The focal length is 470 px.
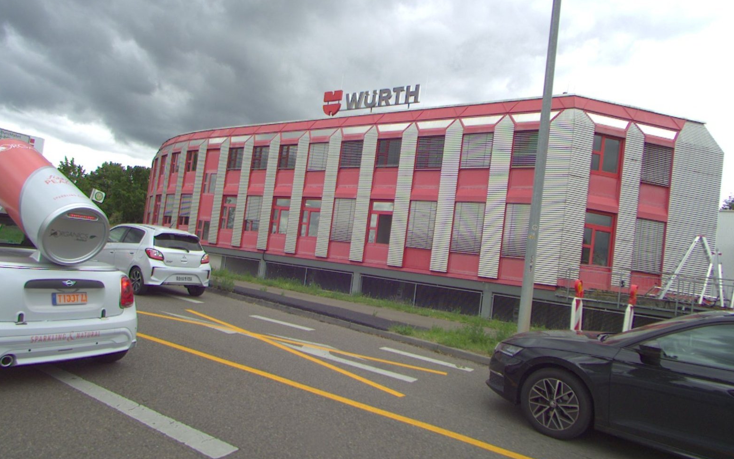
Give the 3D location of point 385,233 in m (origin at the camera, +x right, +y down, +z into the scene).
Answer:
(0.96, 0.20, 24.50)

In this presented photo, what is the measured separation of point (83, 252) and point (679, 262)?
20.0 m

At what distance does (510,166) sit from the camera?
18597 millimetres

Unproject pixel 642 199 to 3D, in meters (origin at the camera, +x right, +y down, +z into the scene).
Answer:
(10.46, -1.09, 18.04)

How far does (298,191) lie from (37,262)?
20822 millimetres

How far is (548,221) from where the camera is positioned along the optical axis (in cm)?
1747

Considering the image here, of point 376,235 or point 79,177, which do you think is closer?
point 376,235

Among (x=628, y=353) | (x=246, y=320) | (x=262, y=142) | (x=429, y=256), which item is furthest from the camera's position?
(x=262, y=142)

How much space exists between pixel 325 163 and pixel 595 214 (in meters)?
12.6

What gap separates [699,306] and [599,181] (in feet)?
17.3

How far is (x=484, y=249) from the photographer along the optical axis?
61.1 feet

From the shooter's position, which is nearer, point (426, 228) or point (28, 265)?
point (28, 265)

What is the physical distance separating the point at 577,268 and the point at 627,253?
7.18 ft

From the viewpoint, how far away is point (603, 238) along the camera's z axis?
2179 centimetres

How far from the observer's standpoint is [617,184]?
58.5 feet

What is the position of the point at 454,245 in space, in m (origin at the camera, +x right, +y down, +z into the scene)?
(3.65, 0.66, 19.58)

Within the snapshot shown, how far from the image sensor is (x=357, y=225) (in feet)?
72.7

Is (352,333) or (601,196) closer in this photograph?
(352,333)

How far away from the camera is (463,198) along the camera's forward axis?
19463 millimetres

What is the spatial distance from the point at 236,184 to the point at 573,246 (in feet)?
61.6

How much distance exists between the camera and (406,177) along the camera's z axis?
21.1 metres

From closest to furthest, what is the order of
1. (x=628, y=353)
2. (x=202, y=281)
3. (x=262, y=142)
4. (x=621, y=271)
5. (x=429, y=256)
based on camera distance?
(x=628, y=353)
(x=202, y=281)
(x=621, y=271)
(x=429, y=256)
(x=262, y=142)

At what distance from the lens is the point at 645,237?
58.7ft
